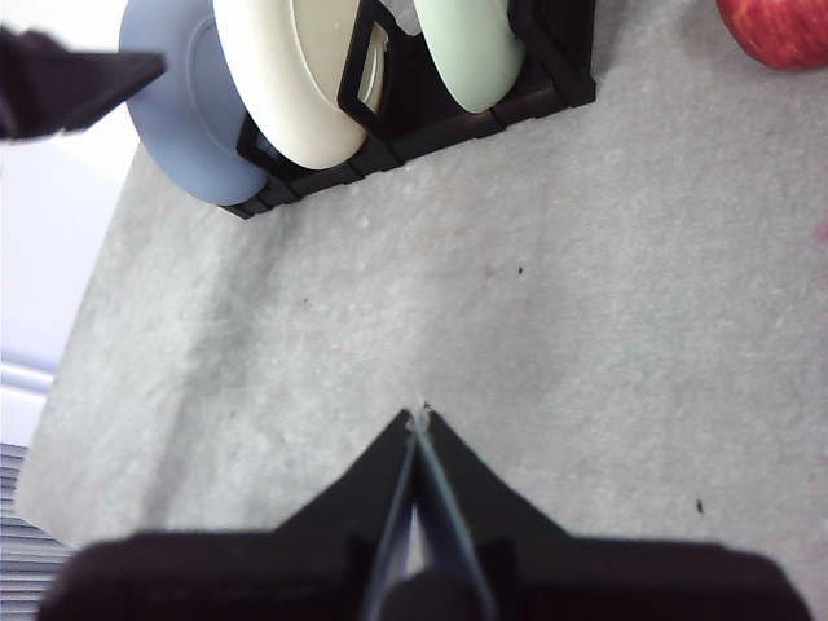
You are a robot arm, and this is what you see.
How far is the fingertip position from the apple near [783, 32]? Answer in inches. Close to 9.9 in.
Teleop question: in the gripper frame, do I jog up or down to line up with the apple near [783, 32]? It's up in the gripper's frame.
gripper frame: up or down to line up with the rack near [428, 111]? The gripper should go up.
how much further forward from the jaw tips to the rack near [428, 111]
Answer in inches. Roughly 14.3 in.
